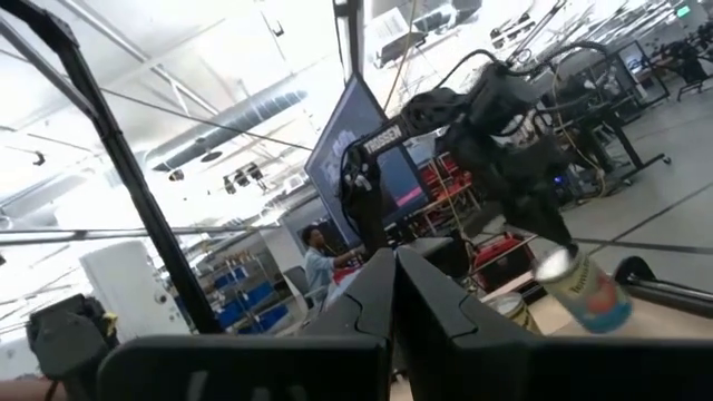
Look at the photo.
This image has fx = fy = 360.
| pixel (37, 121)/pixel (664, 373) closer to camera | pixel (664, 373) |
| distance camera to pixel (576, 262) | 441 mm |
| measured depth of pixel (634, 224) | 3221 mm |
